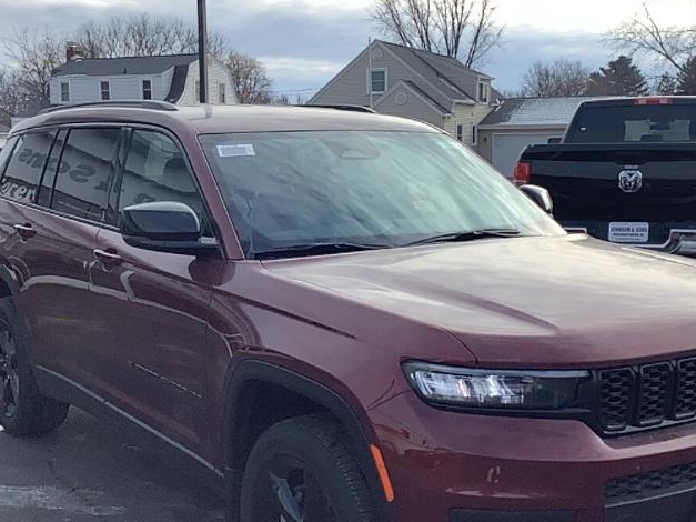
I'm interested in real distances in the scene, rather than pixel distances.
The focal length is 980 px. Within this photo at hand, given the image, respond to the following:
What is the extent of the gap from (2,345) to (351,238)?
289cm

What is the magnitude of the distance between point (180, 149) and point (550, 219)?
171 cm

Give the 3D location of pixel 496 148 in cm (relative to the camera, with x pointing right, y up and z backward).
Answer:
(753, 569, -4955)

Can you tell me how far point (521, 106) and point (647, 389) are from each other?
48.9m

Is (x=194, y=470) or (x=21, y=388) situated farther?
(x=21, y=388)

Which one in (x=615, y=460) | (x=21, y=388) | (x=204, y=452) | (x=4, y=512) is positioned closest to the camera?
(x=615, y=460)

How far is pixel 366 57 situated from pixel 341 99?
2.48 metres

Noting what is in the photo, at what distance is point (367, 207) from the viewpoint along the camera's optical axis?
394 cm

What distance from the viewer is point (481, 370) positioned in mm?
2599

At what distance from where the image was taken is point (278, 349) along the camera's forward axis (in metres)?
3.10

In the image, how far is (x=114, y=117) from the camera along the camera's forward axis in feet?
15.2

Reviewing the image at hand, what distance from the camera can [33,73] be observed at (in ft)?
254

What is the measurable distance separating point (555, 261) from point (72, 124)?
2.70m

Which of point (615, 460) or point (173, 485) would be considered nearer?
point (615, 460)

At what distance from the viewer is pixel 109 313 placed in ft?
14.0

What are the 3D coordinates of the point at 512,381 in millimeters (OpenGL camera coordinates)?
(443, -324, -2609)

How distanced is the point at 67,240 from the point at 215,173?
4.05 ft

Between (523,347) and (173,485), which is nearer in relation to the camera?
(523,347)

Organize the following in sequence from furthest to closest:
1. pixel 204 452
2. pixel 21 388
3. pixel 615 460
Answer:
pixel 21 388
pixel 204 452
pixel 615 460

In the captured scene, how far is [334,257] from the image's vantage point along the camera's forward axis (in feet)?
11.6

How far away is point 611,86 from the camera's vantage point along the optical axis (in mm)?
72327

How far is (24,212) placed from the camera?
528cm

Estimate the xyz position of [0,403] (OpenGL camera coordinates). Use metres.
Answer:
(-2.05, -0.84, -5.78)
